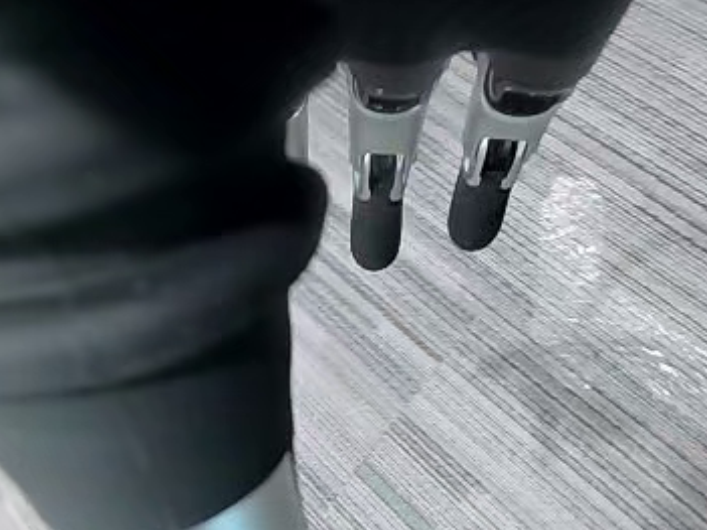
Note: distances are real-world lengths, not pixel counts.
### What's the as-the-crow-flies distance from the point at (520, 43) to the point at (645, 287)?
0.52 m.

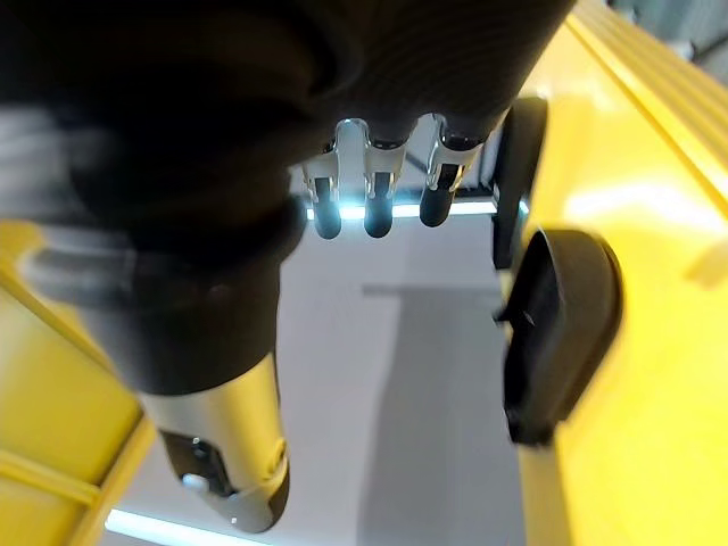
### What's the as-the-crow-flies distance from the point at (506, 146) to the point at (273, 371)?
0.67 m.

